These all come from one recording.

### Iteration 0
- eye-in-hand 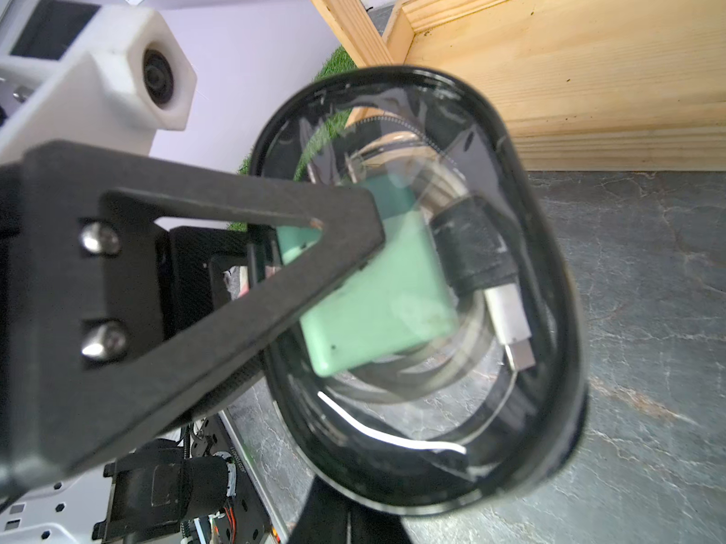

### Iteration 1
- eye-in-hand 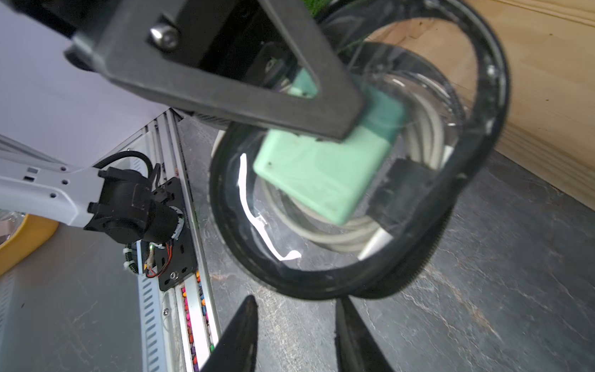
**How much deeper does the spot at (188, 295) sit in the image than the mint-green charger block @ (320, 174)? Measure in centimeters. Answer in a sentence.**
From the viewpoint, the spot at (188, 295) is farther than the mint-green charger block @ (320, 174) by approximately 30.8 centimeters.

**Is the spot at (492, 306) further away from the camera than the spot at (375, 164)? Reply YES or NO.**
YES

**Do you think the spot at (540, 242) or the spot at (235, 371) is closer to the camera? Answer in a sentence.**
Weighing the spot at (540, 242) against the spot at (235, 371) for camera distance, the nearer is the spot at (235, 371).

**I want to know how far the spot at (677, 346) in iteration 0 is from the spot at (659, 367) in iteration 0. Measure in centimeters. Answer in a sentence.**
The distance of the spot at (677, 346) in iteration 0 from the spot at (659, 367) in iteration 0 is about 1.7 centimeters.

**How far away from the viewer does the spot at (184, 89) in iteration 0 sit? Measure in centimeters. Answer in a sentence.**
The camera is separated from the spot at (184, 89) in iteration 0 by 10.9 centimeters.

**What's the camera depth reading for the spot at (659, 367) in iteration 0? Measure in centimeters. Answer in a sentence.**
In camera coordinates, the spot at (659, 367) in iteration 0 has a depth of 22.0 centimeters.

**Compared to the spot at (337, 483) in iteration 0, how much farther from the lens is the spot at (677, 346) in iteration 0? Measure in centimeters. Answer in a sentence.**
The spot at (677, 346) in iteration 0 is more remote from the camera than the spot at (337, 483) in iteration 0 by 15.0 centimeters.

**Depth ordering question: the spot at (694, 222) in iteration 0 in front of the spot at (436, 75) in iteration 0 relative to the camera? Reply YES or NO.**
NO

